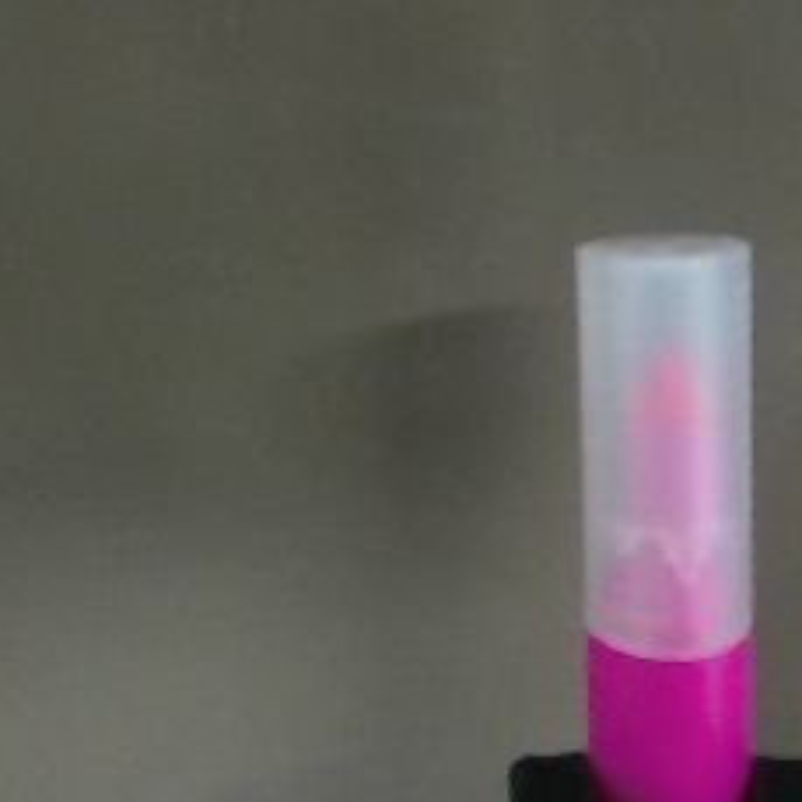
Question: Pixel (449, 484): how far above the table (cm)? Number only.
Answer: 0.0

